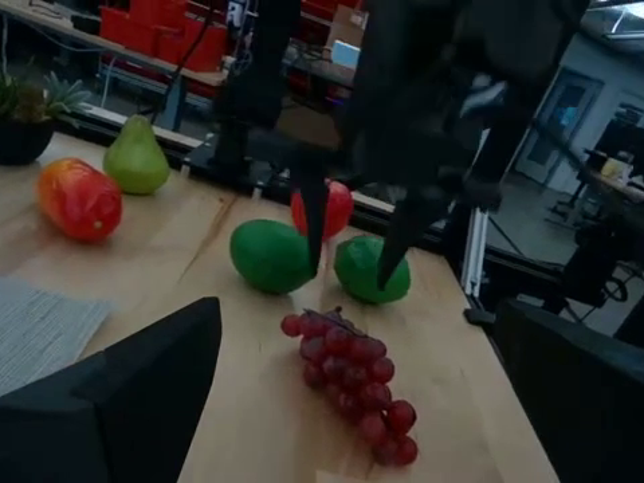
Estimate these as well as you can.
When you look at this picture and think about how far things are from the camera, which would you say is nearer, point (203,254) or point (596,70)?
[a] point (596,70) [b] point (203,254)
b

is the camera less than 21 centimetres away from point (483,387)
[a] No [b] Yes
a

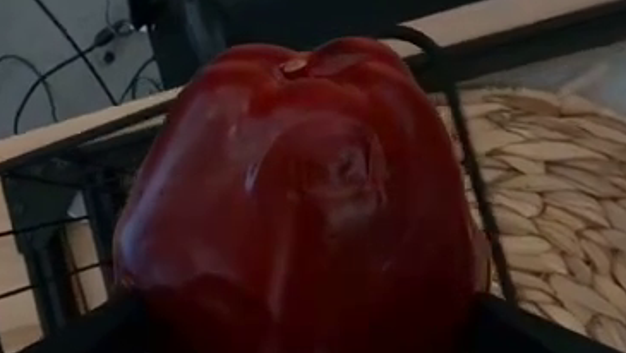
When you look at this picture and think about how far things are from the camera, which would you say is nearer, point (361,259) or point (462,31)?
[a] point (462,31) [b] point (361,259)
b

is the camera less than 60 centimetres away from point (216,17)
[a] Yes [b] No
a

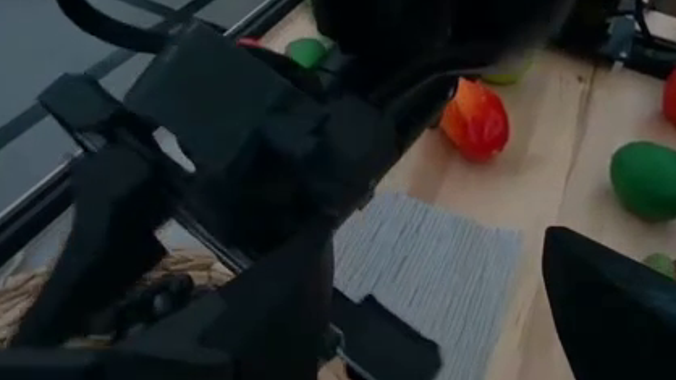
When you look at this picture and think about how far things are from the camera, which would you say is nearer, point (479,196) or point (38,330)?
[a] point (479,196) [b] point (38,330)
b

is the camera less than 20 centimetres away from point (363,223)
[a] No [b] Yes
a

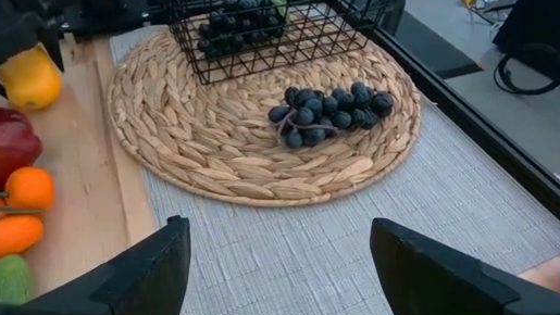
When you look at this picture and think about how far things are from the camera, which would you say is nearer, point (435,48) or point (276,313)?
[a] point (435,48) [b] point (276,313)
b

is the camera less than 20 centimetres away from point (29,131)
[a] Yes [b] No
b

